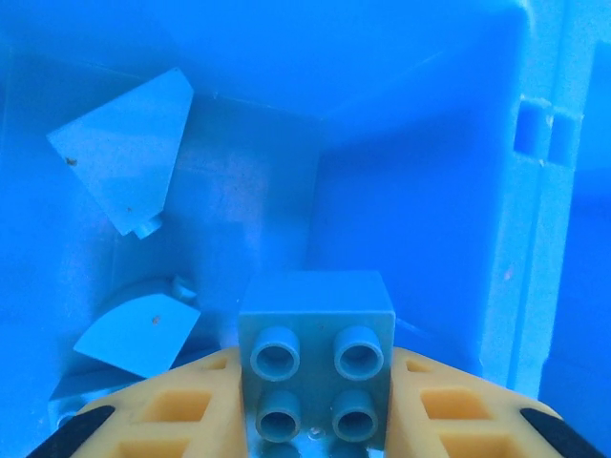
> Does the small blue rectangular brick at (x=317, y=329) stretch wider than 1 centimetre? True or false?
True
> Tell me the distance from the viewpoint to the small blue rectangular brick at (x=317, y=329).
Approx. 7.2 centimetres
